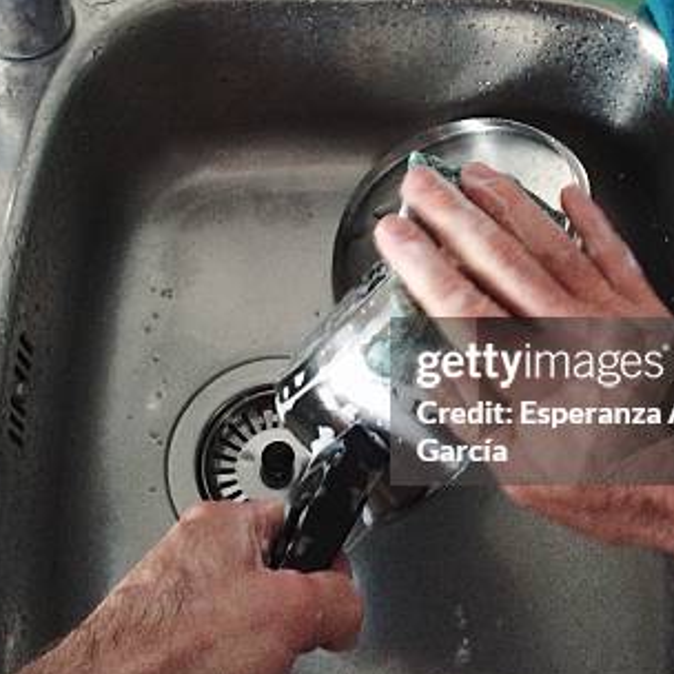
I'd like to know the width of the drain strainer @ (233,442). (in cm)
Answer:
9.1 cm
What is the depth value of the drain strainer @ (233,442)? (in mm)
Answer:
926 mm
